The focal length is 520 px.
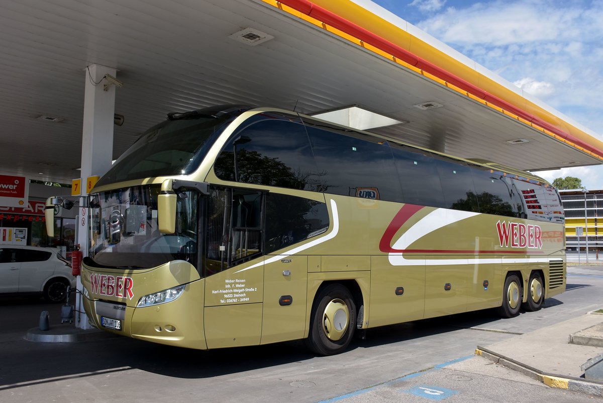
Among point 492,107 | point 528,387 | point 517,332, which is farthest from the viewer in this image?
point 492,107

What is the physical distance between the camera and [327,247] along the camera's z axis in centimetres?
845

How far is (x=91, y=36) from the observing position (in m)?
9.09

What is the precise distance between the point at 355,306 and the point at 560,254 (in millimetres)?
10363

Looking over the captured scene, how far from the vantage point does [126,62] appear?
1029 cm

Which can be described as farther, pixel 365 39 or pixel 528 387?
pixel 365 39

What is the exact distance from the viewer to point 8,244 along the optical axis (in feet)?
50.9

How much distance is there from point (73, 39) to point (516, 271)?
1218cm

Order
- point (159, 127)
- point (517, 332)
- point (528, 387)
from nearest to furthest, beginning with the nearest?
point (528, 387)
point (159, 127)
point (517, 332)

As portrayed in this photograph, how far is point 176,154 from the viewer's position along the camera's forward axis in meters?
7.29

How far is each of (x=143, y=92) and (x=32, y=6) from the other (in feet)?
14.3

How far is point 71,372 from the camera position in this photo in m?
7.21

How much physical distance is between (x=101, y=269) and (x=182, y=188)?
197cm

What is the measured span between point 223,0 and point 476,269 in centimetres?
828

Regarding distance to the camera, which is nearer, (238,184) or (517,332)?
(238,184)

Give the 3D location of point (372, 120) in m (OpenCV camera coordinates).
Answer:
(2.22, -2.54, 16.20)

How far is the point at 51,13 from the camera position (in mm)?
8234

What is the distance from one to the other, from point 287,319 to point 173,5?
16.9 feet

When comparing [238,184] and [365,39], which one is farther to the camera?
[365,39]

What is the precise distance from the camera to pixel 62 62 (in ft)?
33.6

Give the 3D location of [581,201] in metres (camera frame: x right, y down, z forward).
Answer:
(26.99, 0.00, 49.75)

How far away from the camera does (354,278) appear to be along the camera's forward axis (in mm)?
8930

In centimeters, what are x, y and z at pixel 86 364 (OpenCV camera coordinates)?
(-322, 243, 773)
